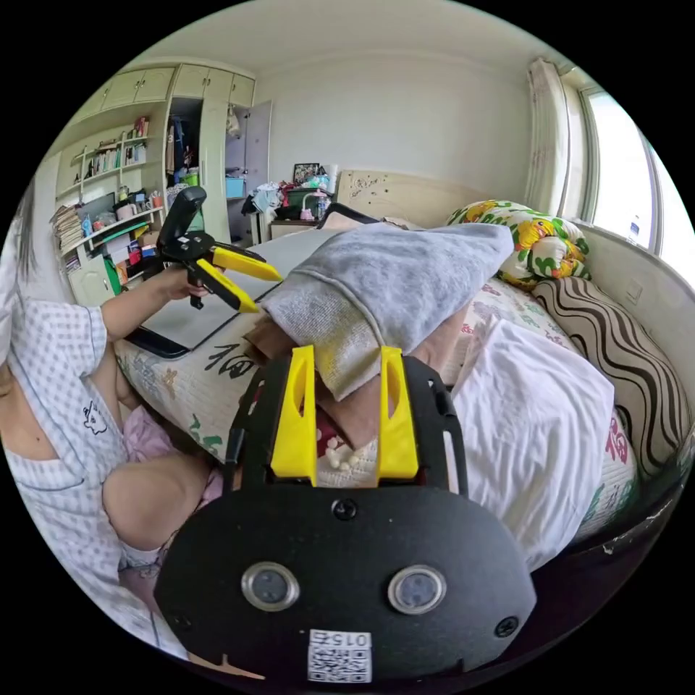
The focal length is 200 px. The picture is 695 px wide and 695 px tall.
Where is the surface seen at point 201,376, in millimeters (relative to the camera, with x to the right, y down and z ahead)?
(-247, 40, 291)

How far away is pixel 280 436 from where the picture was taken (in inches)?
2.71

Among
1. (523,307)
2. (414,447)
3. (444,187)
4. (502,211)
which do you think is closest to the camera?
(414,447)

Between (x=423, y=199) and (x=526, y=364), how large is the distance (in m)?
2.23

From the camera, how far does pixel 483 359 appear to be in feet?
0.85

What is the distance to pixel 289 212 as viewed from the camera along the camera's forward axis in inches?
71.98

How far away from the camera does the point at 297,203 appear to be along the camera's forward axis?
181.5 centimetres

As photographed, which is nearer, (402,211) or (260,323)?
(260,323)

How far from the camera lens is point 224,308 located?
40.9cm

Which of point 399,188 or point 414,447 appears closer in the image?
point 414,447

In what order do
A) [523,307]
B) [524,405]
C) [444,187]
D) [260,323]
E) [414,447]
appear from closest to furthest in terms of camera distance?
1. [414,447]
2. [524,405]
3. [260,323]
4. [523,307]
5. [444,187]

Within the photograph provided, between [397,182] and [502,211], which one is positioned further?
[397,182]

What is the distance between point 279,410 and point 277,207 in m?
2.55

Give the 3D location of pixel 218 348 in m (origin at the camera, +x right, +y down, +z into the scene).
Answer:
(-0.237, -0.007, 0.327)

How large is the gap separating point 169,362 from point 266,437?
37.5 centimetres

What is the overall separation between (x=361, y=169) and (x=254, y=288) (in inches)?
89.46

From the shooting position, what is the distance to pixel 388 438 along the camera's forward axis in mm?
69

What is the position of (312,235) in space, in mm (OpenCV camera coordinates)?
(-245, -785, 1237)

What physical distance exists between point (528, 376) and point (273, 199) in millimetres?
2554

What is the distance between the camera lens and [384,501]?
4.6 cm

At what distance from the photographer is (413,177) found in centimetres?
162.1

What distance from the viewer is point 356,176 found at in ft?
5.79

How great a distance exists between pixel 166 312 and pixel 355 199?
2.24 m
